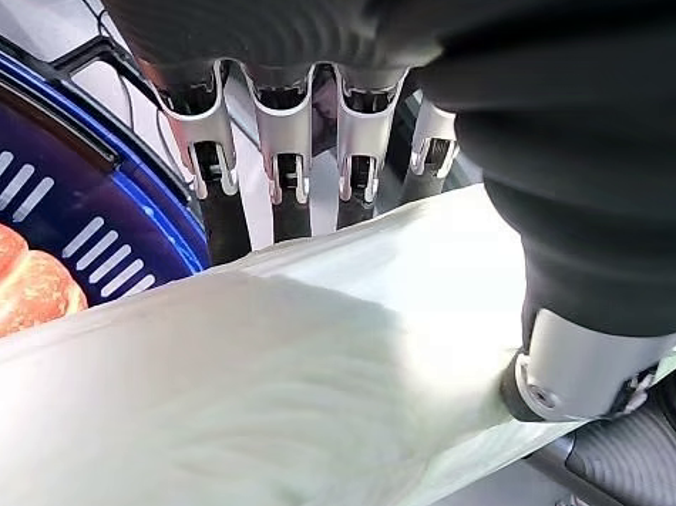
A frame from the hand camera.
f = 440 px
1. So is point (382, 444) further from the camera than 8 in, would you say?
no
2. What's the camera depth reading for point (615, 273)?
roughly 2.5 in
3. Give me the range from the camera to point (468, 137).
roughly 2.5 in
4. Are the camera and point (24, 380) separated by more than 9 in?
no
